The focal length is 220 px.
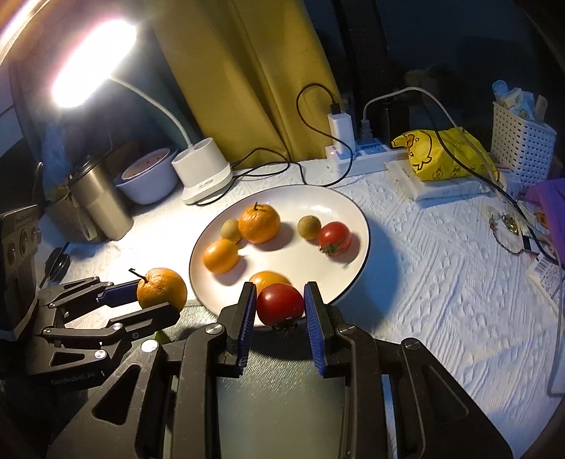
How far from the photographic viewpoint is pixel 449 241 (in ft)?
0.57

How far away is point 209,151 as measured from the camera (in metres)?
0.36

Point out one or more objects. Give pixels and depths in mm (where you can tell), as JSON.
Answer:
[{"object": "plate", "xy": [356, 219], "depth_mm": 198}, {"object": "white cloth", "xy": [441, 282], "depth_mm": 148}, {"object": "tomato", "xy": [280, 304], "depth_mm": 109}, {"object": "glaring desk lamp", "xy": [91, 58]}]

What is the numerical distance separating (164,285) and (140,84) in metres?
0.33

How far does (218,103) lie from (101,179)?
245 millimetres

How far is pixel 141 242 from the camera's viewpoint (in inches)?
12.37

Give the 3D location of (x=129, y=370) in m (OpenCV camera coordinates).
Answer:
(-0.052, 0.048, 0.050)

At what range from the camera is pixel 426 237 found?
0.614 ft

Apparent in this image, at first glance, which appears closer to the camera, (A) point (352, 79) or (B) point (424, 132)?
(B) point (424, 132)

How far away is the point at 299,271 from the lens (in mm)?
198

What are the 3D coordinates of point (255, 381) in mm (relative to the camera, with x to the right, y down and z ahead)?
(-18, 112, 133)

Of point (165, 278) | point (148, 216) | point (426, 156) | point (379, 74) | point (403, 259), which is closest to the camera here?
point (165, 278)

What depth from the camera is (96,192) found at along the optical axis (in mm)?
275

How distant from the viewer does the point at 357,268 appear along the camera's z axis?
0.16m

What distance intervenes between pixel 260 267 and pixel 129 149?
47.1 cm

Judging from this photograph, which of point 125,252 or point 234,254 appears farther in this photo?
point 125,252

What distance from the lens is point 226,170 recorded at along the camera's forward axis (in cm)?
37.8

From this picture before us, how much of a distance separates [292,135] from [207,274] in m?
0.27
